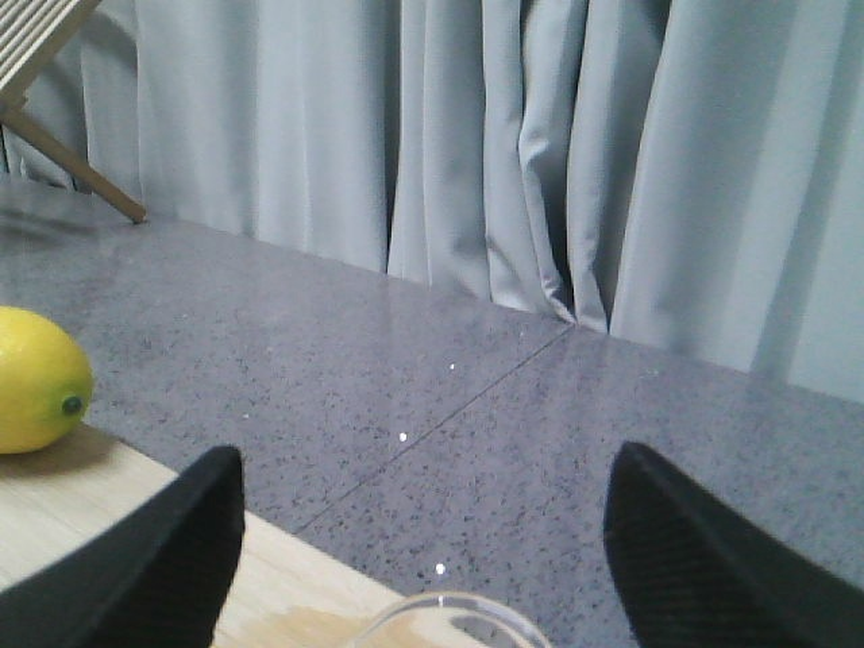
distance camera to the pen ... Pen not found.
